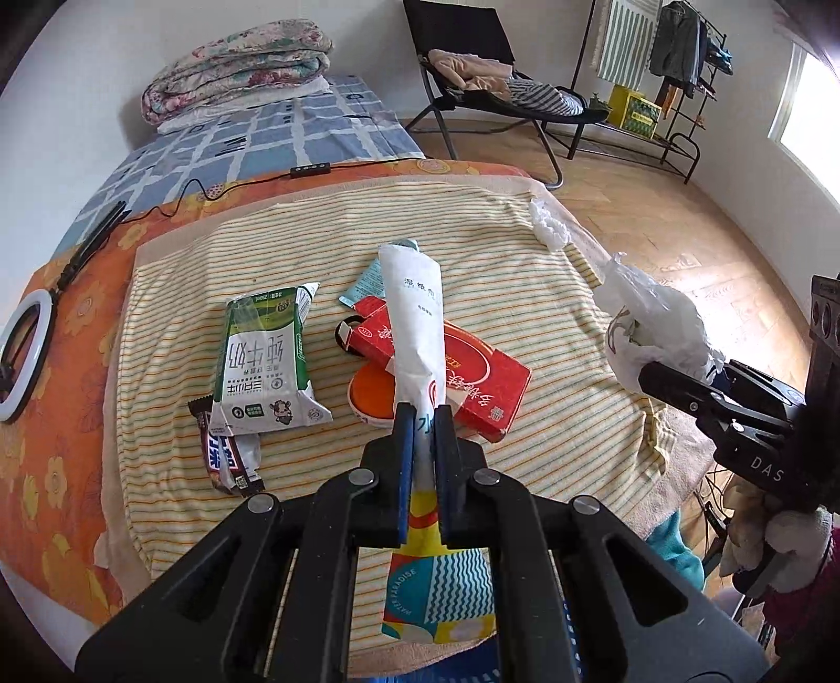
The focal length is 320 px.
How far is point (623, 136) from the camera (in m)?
1.719
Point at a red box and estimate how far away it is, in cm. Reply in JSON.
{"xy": [462, 368], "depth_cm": 23.6}
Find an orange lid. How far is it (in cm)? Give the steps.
Pixel: (373, 392)
Edge pixels: (369, 423), (372, 362)
Size in the image = √((372 − 369)² + (423 − 362)²) = 61 px
Actual size ≈ 4.5 cm
Depth = focal length × actual size ÷ size in the image = 320 × 4.5 ÷ 61 = 23.6 cm
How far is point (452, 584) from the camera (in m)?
0.072
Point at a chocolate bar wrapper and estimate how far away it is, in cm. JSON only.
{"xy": [226, 457], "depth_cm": 19.0}
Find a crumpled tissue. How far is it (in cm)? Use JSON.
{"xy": [549, 226], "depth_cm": 38.0}
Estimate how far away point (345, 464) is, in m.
0.214
